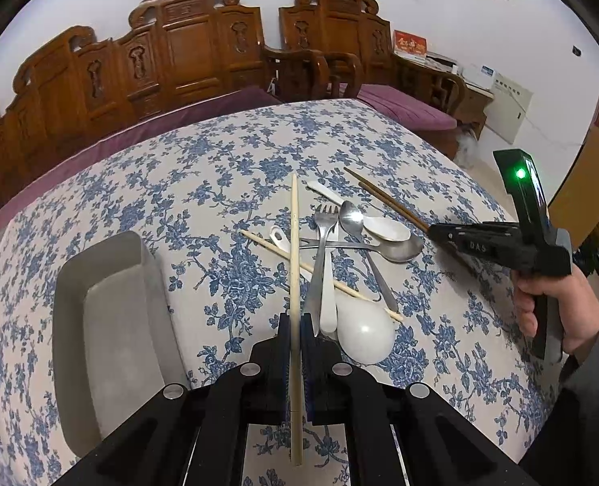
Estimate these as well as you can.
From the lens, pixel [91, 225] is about 0.291 m away.
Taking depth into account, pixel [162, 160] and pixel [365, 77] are 1.311 m apart.
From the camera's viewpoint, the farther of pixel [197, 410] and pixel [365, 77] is pixel [365, 77].
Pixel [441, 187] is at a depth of 0.364 m.
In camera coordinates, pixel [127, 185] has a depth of 0.351 m.
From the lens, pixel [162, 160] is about 0.395 m away.
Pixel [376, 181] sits 0.357 m from the camera.
